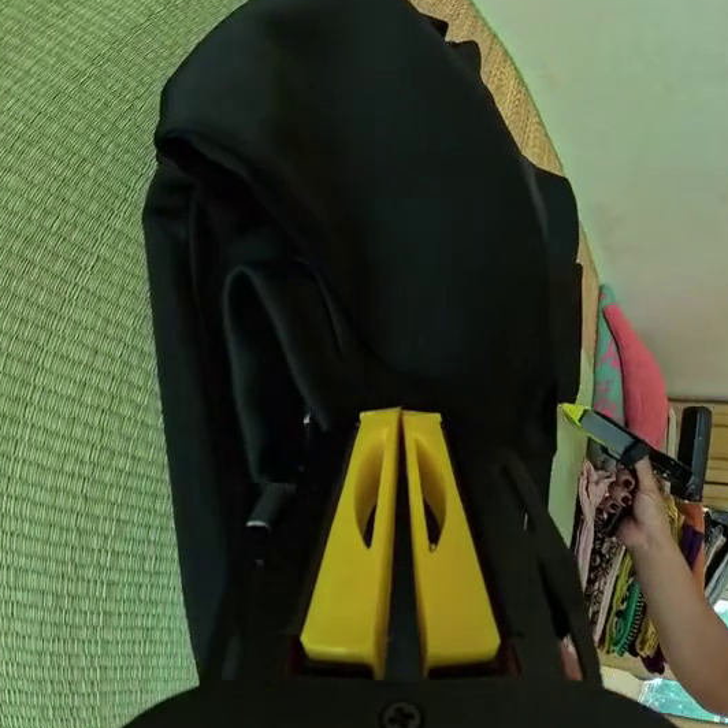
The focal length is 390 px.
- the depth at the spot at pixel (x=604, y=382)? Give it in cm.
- 87.9 cm.
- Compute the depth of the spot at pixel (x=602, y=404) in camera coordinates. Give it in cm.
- 84.5 cm.
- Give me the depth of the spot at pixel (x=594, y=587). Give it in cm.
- 69.2 cm.
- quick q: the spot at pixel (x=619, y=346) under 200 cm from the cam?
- Yes.
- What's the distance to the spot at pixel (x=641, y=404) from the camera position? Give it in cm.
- 87.8 cm.
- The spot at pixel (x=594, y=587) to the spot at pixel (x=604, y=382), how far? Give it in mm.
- 519 mm.
